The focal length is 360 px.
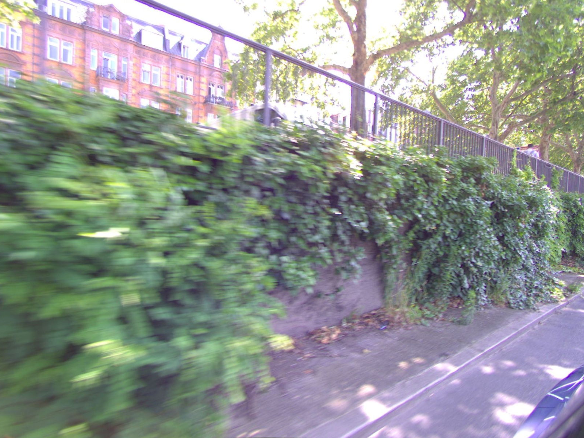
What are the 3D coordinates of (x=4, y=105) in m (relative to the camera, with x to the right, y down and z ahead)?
(-1.51, -0.57, 1.80)

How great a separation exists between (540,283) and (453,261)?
295cm

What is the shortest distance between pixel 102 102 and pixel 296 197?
64.0 inches

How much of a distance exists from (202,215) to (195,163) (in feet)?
1.33

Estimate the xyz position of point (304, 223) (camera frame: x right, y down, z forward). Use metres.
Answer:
(0.10, 0.03, 3.20)

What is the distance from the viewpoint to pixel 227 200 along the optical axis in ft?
8.64

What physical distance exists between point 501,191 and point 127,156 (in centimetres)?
599

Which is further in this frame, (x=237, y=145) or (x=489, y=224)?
(x=489, y=224)

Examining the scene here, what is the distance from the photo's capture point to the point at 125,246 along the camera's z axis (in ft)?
6.99

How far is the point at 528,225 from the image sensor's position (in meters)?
6.54

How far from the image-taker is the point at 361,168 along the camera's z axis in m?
3.78

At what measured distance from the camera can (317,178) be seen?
321cm

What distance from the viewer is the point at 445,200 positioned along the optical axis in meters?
5.32

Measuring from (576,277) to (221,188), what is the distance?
1014 centimetres

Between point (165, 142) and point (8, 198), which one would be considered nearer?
point (8, 198)

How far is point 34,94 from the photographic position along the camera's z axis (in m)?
2.08

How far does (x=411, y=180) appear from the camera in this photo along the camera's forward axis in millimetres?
4806

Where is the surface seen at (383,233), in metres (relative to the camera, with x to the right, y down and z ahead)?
(1.00, 0.15, 4.07)

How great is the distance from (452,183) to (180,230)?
4.33 meters

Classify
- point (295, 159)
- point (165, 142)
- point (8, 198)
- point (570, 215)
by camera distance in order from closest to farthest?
point (8, 198) → point (165, 142) → point (295, 159) → point (570, 215)

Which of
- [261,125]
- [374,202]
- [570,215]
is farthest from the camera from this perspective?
[570,215]

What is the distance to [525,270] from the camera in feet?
23.6

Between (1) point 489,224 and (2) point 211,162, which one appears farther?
(1) point 489,224
